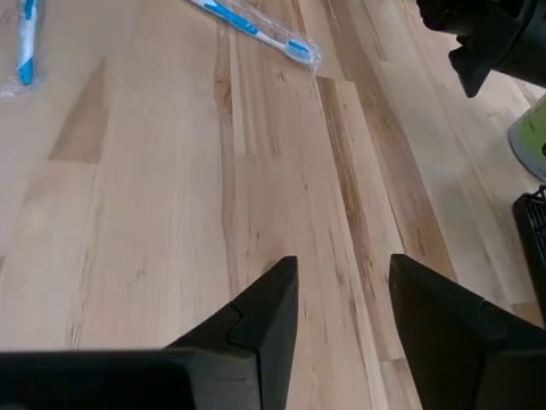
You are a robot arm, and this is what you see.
Estimate the distance from the camera to pixel 538,271. A rough figure will do. Answer: 30 centimeters.
How far is pixel 84,68 located from pixel 68,254? A rough figure will do. Answer: 16 centimeters.
Along the viewing direction, how far away is pixel 457,22? A rough figure will do. Answer: 25 centimeters.
